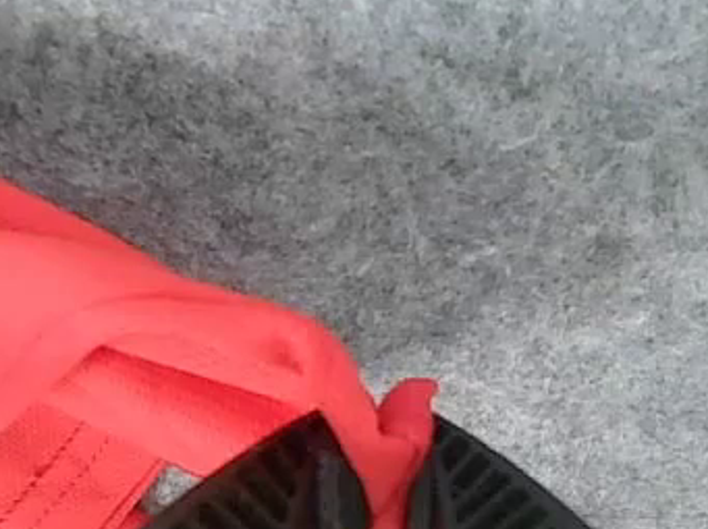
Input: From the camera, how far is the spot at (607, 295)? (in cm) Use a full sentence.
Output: The z-distance from the camera to the spot at (607, 295) is 18.6 centimetres.
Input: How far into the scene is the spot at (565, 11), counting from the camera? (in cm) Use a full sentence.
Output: The depth of the spot at (565, 11) is 16.4 centimetres.
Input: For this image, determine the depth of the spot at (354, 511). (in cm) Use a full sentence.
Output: In camera coordinates, the spot at (354, 511) has a depth of 12.5 centimetres.
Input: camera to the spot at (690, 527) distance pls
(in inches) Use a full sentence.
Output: In camera coordinates, the spot at (690, 527) has a depth of 8.2 inches.
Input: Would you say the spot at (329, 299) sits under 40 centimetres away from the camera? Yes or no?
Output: yes
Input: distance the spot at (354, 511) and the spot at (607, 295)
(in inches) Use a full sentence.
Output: Between the spot at (354, 511) and the spot at (607, 295), the distance is 3.3 inches.
